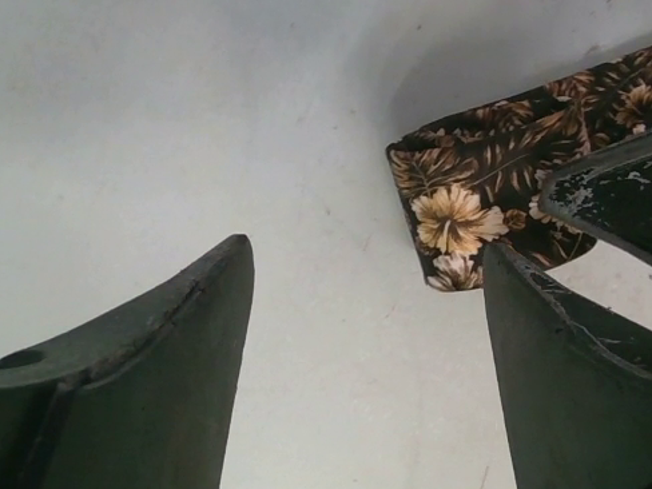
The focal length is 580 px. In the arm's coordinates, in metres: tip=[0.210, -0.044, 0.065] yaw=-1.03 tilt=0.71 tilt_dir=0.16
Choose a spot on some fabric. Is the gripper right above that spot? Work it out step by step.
Fabric: pixel (473, 163)
Spot straight below the gripper: (315, 203)
Offset right in the image: about 0.049 m
Offset up in the image: about 0.015 m
Image right, in the arm's axes = (cos(yaw), sin(yaw)) = (cos(-1.03), sin(-1.03)) = (0.515, -0.857)
Image up, in the arm's axes = (-sin(yaw), cos(yaw)) = (0.857, 0.515)
Move = offset right * image right + offset up * image up = 0.049 * (0.515, -0.857) + 0.015 * (0.857, 0.515) = (0.038, -0.034) m
Target = tip + move = (0.210, -0.044) + (0.038, -0.034) = (0.248, -0.078) m
Length of the move = sqrt(0.038^2 + (-0.034)^2) = 0.051 m
Lined up (within 0.02 m)? 0.051 >= 0.02, so no
